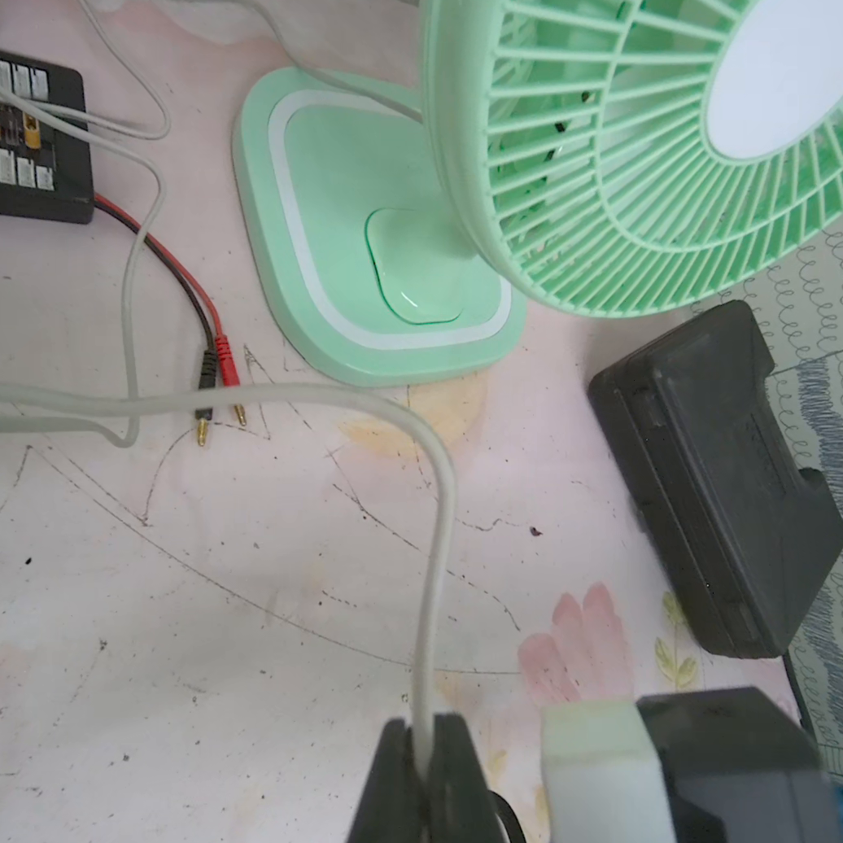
The vertical direction in the picture that takes the green desk fan located at (663, 114) to the black case located at (744, 524) is down.
the black case located at (744, 524) is the destination; in depth from the camera, the green desk fan located at (663, 114) goes farther
To be in the horizontal centre of the wrist-camera image, the green desk fan located at (663, 114) would need to be nudged to the left.
To reach the horizontal middle of the picture, the black case located at (744, 524) must slide left.
